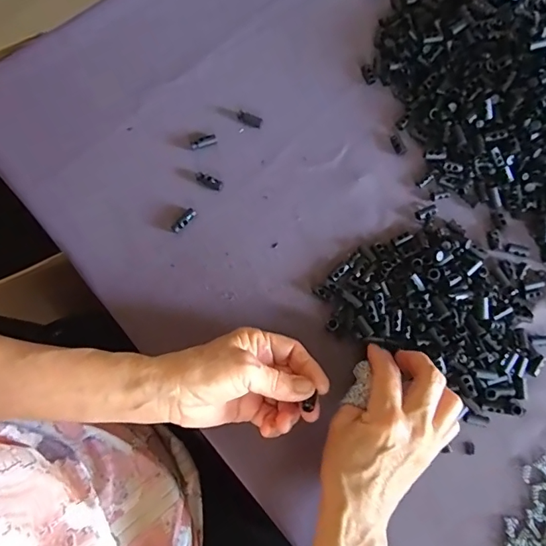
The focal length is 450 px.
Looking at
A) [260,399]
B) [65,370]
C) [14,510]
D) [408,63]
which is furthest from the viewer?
[408,63]

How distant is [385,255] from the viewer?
1.285 feet

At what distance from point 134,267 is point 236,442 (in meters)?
0.169

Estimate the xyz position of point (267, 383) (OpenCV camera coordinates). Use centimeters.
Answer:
(-0.4, 7.7, 31.6)

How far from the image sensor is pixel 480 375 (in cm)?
36.5

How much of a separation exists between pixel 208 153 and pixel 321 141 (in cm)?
10.7

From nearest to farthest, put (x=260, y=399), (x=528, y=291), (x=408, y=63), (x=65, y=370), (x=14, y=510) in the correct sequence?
1. (x=14, y=510)
2. (x=65, y=370)
3. (x=260, y=399)
4. (x=528, y=291)
5. (x=408, y=63)

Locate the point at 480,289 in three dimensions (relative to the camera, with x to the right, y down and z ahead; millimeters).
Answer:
(172, 14, 374)

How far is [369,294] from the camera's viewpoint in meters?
0.378

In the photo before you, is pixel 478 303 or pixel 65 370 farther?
pixel 478 303

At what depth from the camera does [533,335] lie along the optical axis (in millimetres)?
381

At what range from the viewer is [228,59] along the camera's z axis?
1.457 ft

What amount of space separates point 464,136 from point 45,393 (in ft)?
1.312

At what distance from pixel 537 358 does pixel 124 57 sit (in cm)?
46.2

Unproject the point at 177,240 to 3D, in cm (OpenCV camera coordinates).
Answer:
(-8.4, -2.8, 39.6)

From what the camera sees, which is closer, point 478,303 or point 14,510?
point 14,510

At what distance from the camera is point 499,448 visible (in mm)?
366

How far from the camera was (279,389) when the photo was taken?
12.60 inches

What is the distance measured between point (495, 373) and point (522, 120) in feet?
0.722

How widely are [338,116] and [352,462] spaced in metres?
0.305

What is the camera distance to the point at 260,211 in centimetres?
40.7

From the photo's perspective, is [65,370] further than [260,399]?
No

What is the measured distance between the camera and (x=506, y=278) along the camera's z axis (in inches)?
15.43
